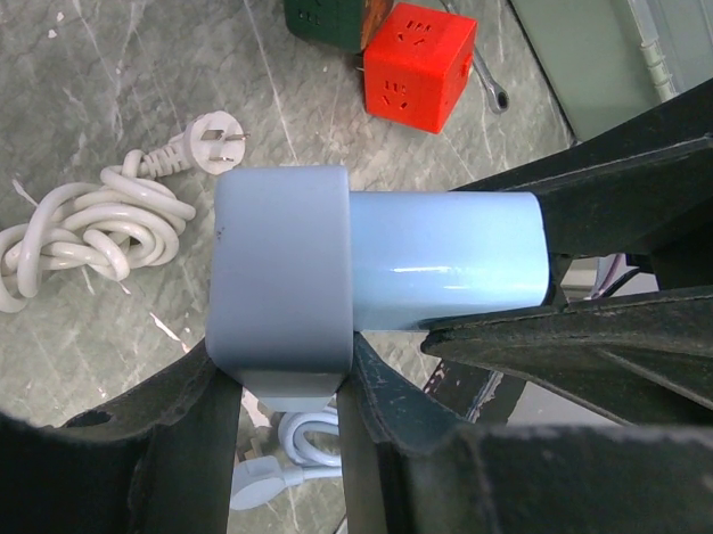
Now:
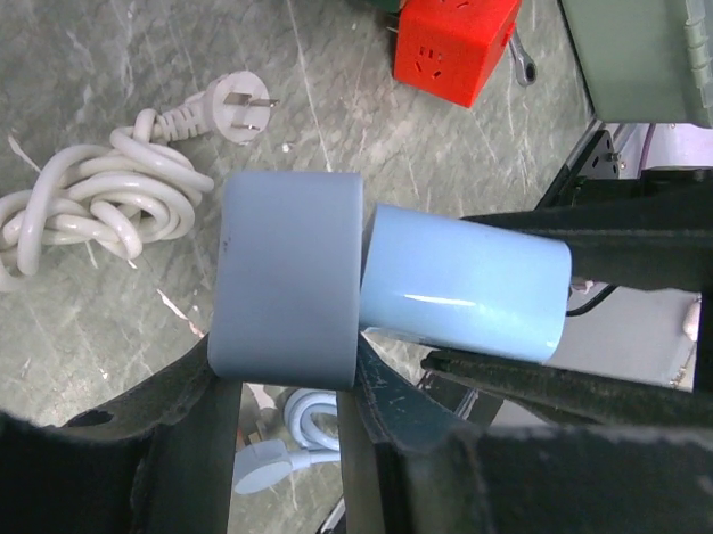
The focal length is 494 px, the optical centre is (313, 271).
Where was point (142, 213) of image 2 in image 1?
[131, 240]
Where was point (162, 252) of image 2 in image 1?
[153, 278]
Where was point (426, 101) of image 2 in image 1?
[401, 132]
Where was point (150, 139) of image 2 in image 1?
[137, 175]
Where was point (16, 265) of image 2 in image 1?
[17, 288]
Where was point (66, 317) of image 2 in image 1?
[66, 339]
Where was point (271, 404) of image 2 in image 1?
[266, 423]
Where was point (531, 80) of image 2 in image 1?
[504, 107]
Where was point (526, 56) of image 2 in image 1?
[497, 86]
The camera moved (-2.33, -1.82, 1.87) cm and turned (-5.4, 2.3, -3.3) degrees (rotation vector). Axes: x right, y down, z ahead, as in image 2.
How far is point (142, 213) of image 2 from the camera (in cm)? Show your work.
Match in image 1: (131, 240)
Lens distortion: small
Corrected for the turn = (131, 240) rotated by (5.4, -2.3, 3.3) degrees = (109, 181)
Shift in x = 109 − 142 = -33 px
Pixels from centre = 109 − 313 = -204 px
Depth = (focal length × move right − pixels from centre × move ahead) / shift = (494 × (-2.33) − (-204) × 1.87) / (-33) = (-1151.02 − (-381.48)) / (-33) = -769.54 / (-33) = 23.3 cm
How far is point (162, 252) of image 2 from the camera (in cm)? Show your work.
Match in image 1: (153, 278)
Lens distortion: small
Corrected for the turn = (153, 278) rotated by (5.4, -2.3, 3.3) degrees = (131, 221)
Shift in x = 131 − 162 = -31 px
Pixels from centre = 131 − 313 = -182 px
Depth = (focal length × move right − pixels from centre × move ahead) / shift = (494 × (-2.33) − (-182) × 1.87) / (-31) = (-1151.02 − (-340.34)) / (-31) = -810.68 / (-31) = 26.2 cm
